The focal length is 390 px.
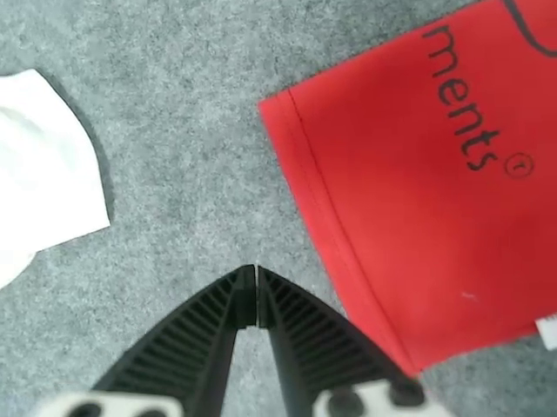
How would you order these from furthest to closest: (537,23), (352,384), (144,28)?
1. (144,28)
2. (537,23)
3. (352,384)

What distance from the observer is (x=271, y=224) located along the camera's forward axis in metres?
0.201

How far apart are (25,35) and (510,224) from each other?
266 millimetres

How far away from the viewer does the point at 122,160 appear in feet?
0.689

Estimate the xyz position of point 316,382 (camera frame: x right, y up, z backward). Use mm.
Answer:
(8, -35, -81)

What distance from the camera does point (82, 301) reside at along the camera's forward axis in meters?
0.224

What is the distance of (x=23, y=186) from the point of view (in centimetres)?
20.9

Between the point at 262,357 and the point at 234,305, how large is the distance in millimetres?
107

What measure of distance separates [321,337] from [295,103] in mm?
122

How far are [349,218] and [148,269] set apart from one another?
11.2cm

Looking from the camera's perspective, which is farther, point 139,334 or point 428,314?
point 139,334

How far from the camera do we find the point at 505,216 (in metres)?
0.176

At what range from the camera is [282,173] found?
19.8 cm

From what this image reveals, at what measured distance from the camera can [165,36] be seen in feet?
0.666

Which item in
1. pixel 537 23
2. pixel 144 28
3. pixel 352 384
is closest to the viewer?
pixel 352 384

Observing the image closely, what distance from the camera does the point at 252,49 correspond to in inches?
7.75

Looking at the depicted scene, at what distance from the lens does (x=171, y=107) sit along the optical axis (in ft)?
0.673

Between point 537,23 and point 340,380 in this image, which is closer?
point 340,380

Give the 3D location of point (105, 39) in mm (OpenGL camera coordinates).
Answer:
(-91, 89, -208)

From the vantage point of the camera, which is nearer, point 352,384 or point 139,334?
point 352,384

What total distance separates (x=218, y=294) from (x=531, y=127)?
0.503ft

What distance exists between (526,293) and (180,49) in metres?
0.203

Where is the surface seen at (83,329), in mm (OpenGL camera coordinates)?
(-111, -69, -225)
